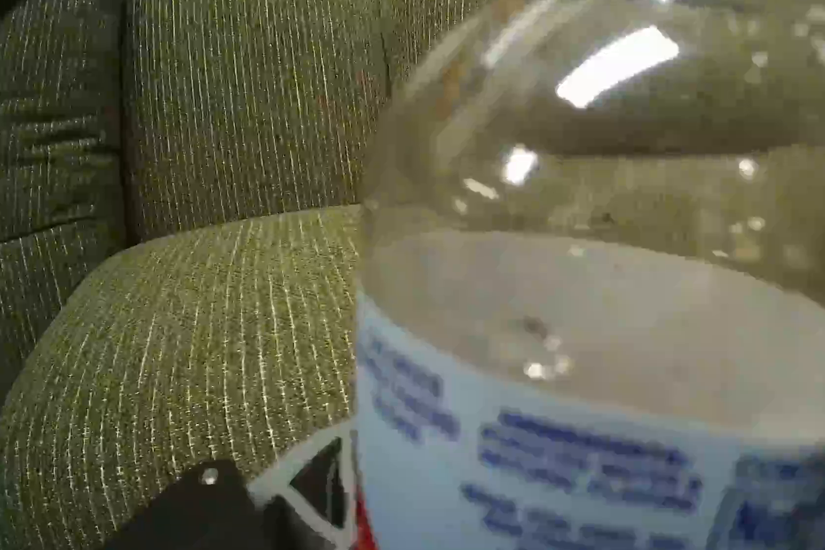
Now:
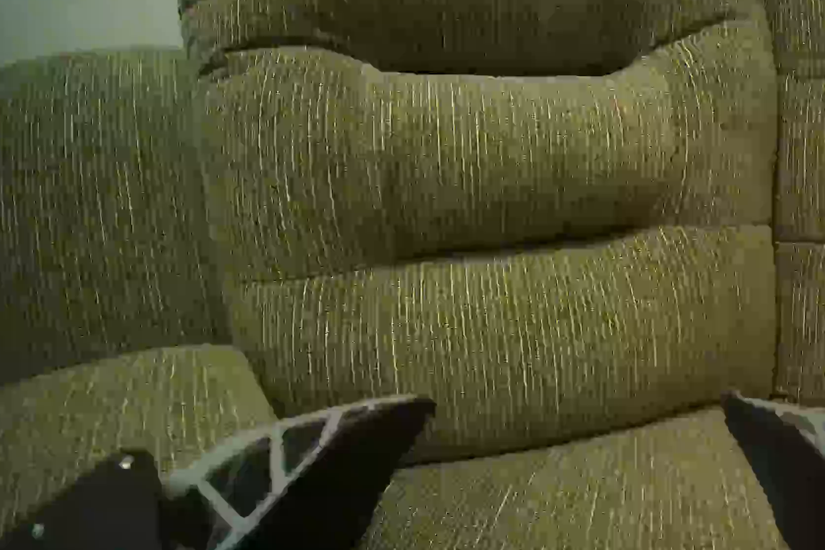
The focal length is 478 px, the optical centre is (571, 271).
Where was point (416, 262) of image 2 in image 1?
[581, 153]
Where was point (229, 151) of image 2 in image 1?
[429, 36]
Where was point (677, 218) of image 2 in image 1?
out of view
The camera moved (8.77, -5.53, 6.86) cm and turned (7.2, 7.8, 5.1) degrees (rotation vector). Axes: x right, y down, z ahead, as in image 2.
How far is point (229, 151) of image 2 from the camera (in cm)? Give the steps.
Same point in image 1: (429, 36)
Lens distortion: too large to triangulate
Estimated depth: about 41.5 cm
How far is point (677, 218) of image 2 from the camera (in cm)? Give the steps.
Same point in image 1: out of view, so can't triangulate
Estimated depth: about 53.5 cm
